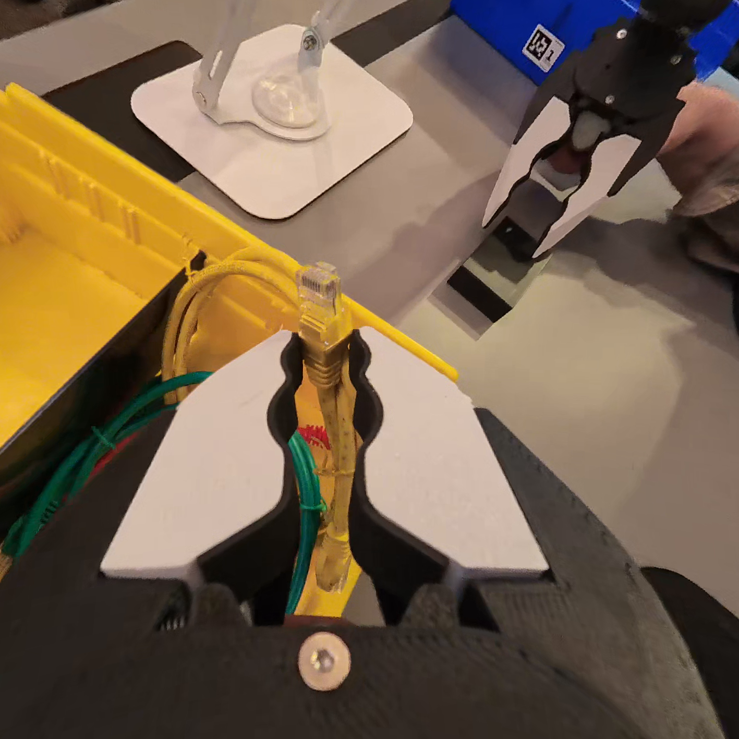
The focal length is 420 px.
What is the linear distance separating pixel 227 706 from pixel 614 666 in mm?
47

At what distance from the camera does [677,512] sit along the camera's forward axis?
0.345 m

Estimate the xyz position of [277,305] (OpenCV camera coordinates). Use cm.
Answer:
(-4.8, -3.3, 21.0)

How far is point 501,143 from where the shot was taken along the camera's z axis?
464mm

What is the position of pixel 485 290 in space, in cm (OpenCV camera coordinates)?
(8.8, -6.2, 34.2)

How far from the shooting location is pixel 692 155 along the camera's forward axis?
17.02 inches

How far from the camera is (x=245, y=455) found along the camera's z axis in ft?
0.261

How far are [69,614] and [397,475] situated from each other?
5.4 cm

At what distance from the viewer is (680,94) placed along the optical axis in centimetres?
37.8

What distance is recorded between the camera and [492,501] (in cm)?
7.5

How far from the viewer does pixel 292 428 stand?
0.105 m

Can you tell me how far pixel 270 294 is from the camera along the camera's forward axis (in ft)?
0.677

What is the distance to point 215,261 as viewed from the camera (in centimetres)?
20.8

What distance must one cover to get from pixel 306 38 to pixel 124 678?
47.9 cm

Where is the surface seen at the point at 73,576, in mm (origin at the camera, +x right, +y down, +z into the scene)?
(-44, 30, 57)

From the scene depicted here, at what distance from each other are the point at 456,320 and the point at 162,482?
300 mm
